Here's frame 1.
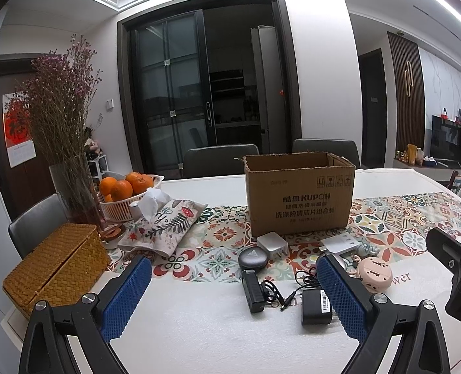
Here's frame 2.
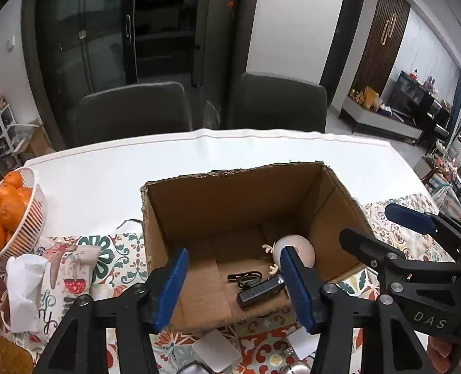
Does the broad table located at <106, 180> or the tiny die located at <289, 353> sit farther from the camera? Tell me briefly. I think the broad table.
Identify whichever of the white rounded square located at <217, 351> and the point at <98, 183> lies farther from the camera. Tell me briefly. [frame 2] The point at <98, 183> is further.
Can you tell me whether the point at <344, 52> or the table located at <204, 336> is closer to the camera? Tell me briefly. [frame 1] That would be the table located at <204, 336>.
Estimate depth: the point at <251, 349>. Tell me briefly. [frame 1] Roughly 19.5 cm.
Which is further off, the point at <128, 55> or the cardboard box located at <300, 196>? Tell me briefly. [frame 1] The farther one is the point at <128, 55>.
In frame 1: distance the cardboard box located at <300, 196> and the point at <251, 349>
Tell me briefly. Estimated: 28.9 cm.
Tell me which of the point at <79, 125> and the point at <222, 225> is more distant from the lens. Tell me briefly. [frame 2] The more distant is the point at <79, 125>.
